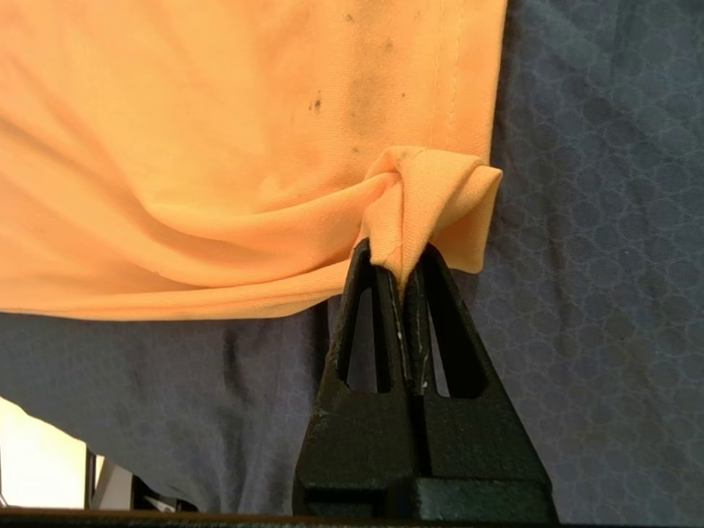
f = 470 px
- camera range to the sheet at 651,293: 125 millimetres
